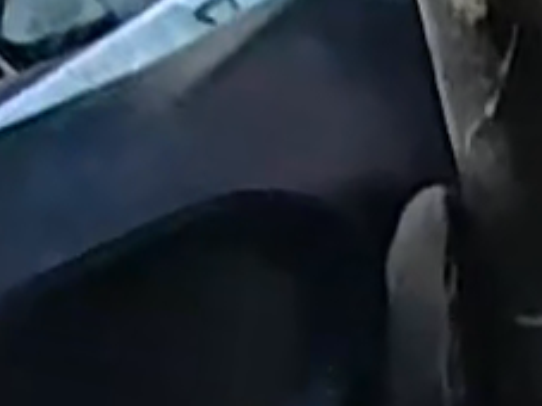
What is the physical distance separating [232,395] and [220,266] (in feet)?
0.145

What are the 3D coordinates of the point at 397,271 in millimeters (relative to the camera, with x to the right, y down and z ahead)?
(43, 23, 535)

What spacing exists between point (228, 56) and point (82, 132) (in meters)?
0.087

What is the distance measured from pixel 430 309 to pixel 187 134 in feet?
0.351

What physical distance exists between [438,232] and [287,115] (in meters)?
0.081

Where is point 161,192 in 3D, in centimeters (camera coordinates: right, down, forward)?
(-3.7, -0.3, 52.9)

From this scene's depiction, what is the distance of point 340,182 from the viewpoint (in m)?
0.563

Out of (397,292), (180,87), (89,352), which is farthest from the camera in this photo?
(180,87)

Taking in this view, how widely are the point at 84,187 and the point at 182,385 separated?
0.074 meters

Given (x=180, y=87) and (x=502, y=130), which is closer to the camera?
(x=502, y=130)

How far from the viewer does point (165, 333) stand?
1.618ft

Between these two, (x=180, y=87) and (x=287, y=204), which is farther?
(x=180, y=87)

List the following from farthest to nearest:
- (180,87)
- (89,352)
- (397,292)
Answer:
(180,87) → (397,292) → (89,352)

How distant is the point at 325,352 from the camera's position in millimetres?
515

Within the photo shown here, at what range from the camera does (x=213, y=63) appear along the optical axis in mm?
606

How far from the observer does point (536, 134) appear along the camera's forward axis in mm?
535

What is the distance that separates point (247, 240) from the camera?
49.4 cm

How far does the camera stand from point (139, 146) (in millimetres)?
548

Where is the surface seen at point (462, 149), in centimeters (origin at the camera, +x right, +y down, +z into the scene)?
(6.8, -1.9, 55.4)

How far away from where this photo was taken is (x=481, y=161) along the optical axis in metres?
0.549

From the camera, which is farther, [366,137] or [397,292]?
[366,137]

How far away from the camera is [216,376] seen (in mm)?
502

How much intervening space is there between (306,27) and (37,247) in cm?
19.5
